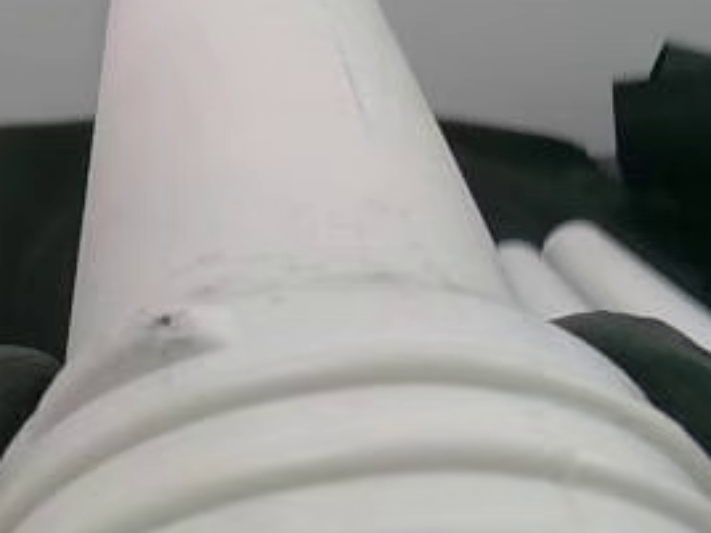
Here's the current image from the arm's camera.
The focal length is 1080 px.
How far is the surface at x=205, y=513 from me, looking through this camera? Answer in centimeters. Approximately 6.4 centimeters
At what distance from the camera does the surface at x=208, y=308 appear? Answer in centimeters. Approximately 6.7 centimeters
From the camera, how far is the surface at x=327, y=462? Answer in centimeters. Approximately 6.5 centimeters
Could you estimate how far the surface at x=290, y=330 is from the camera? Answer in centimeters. Approximately 6.6 centimeters
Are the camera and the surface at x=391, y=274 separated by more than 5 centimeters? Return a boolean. True
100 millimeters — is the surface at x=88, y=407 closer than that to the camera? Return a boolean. True
